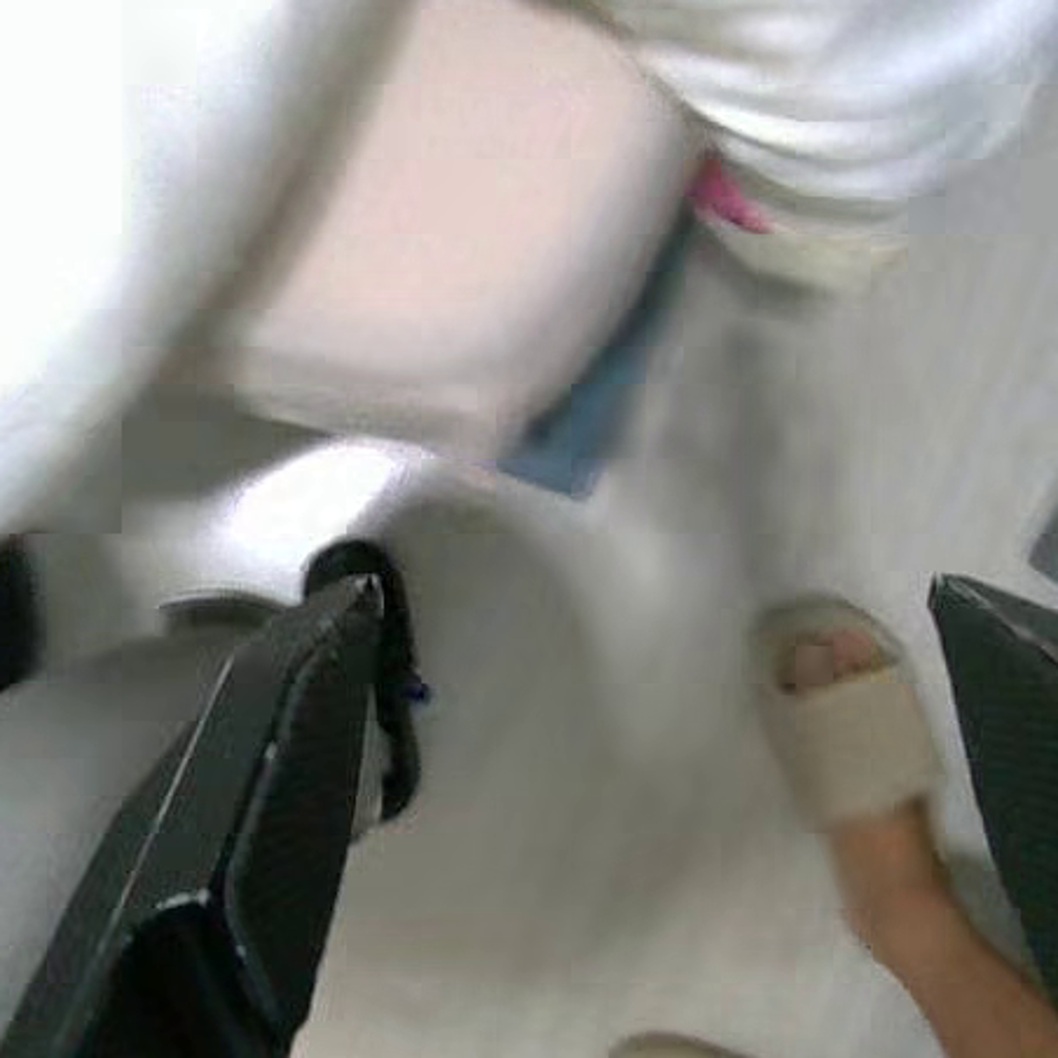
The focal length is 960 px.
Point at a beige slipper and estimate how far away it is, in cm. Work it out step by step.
Location: (855, 743)
Opposite edges: (808, 601), (875, 813)
Apparent size = √((875 - 808)² + (813 - 601)²) = 222 px
Physical size ≈ 15.9 cm
Depth = focal length × physical size / apparent size = 960 × 15.9 / 222 = 68.8 cm
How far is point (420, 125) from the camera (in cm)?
28.6
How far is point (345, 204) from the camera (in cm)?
28.7
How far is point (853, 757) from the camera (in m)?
0.697
